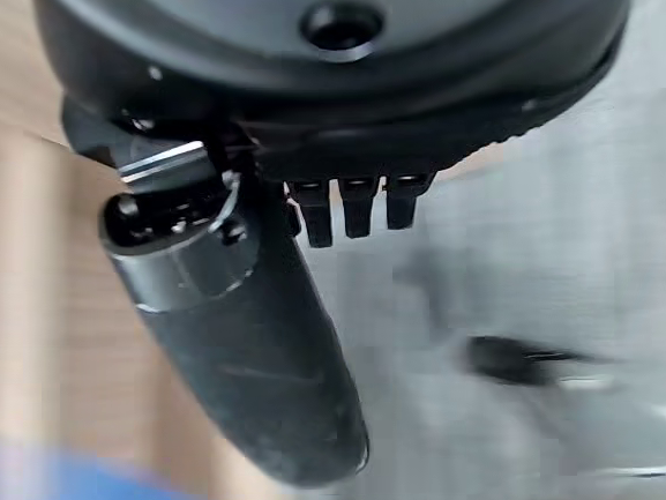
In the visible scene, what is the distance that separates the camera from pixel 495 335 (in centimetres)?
54.7

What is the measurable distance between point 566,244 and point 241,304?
57.9cm

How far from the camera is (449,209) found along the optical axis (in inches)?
23.81

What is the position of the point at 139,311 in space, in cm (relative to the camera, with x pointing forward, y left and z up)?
(6.5, 3.7, -1.2)

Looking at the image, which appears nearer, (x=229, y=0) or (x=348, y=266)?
(x=229, y=0)

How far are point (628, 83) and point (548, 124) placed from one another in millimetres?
106

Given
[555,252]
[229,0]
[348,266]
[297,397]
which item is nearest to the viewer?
[229,0]

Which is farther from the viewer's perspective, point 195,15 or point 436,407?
point 436,407

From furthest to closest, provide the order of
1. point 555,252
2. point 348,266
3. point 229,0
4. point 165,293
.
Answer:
point 348,266 → point 555,252 → point 165,293 → point 229,0

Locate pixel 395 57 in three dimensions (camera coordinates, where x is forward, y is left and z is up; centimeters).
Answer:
(4.6, -0.8, 2.5)

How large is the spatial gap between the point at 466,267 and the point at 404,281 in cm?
10.5

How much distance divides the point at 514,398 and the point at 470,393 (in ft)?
0.20

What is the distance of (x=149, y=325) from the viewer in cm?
6.7

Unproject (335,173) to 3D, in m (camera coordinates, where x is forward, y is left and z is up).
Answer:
(0.072, 0.000, 0.015)

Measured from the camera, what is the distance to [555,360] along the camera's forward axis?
507 mm

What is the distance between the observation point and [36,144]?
312mm

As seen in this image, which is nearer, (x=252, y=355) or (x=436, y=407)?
(x=252, y=355)

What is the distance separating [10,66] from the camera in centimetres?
23.3

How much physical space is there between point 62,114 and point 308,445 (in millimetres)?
96

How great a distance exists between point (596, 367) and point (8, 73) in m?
0.69

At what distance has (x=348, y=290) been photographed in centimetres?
67.5

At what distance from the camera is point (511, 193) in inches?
22.26

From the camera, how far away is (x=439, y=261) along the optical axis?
602 millimetres
